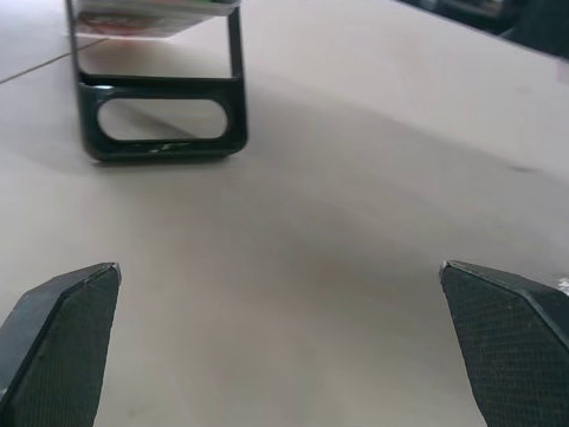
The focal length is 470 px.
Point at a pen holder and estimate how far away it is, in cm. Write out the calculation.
Location: (96, 13)
Opposite edges: (74, 69), (241, 58)
Span in pixels = sqrt((241 - 74)^2 + (69 - 58)^2) = 167 px
Physical span: about 7.3 cm
Depth = focal length * physical span / span in pixels = 470 * 7.3 / 167 = 20.5 cm
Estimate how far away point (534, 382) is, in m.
0.070
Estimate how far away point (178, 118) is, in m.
0.239
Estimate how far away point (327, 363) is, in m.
0.149
